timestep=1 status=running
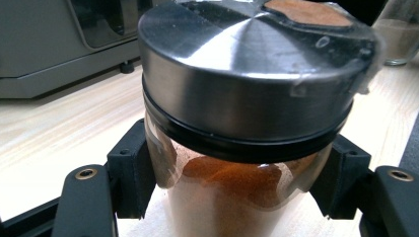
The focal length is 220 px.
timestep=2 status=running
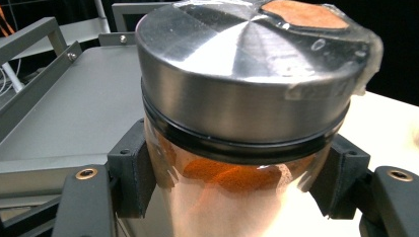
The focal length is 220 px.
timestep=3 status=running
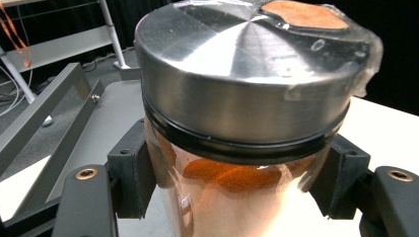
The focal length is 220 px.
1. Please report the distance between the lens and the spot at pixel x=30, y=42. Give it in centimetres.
146.6
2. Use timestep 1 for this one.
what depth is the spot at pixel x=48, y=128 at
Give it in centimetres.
18.0
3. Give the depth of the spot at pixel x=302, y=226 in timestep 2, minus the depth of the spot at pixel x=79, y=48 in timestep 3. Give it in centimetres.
-136.6
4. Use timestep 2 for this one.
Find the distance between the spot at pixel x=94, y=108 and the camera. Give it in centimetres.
20.9
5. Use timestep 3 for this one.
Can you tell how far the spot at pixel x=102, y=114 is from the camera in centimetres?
26.2
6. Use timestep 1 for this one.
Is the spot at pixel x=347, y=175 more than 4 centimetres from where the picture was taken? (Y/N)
Y
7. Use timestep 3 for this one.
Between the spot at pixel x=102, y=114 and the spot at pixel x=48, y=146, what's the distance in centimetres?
124.3
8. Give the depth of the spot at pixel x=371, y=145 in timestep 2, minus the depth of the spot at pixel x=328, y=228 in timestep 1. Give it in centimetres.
20.6
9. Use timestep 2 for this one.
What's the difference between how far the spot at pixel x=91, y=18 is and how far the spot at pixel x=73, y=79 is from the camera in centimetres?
141.1
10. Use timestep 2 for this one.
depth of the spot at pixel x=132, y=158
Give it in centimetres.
6.9
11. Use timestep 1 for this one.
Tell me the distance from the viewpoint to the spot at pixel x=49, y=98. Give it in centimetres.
20.8
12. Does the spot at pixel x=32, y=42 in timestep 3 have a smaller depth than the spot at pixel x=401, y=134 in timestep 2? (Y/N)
N
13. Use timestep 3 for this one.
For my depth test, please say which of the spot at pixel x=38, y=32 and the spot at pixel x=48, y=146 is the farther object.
spot at pixel x=38, y=32
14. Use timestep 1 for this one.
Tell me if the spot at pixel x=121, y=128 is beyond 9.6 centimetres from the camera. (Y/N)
Y
